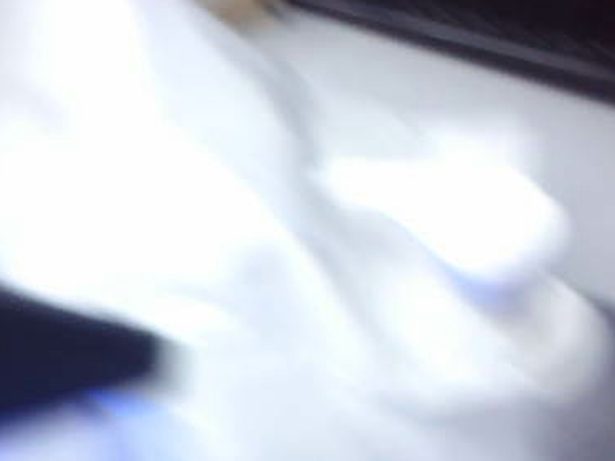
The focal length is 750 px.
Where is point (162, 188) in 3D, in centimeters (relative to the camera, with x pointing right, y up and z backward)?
(-3.0, 0.9, -15.5)

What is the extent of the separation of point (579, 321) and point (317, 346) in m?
0.049

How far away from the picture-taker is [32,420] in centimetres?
14.9

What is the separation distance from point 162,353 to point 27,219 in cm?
4.3

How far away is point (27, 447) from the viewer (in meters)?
0.155

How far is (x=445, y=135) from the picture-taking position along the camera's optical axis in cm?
36.0

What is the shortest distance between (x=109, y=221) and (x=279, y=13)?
33.3cm

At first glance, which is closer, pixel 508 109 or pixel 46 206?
pixel 46 206

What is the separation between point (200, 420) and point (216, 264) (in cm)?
3.1

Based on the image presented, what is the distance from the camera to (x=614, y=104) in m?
0.339

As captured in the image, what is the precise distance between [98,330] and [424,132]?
25.2 cm

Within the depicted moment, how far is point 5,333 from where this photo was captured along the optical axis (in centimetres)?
14.5

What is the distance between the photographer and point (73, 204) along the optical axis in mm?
154

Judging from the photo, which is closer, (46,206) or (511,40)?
(46,206)

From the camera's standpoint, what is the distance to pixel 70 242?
0.153 m

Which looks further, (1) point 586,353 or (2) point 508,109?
(2) point 508,109

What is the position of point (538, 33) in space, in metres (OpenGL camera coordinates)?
(0.100, 0.085, -0.340)

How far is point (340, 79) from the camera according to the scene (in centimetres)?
41.3

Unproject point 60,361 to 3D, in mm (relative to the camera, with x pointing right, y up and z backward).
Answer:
(-49, -26, -145)

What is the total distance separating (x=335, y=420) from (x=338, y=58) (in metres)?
0.310

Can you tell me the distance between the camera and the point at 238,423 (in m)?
0.144
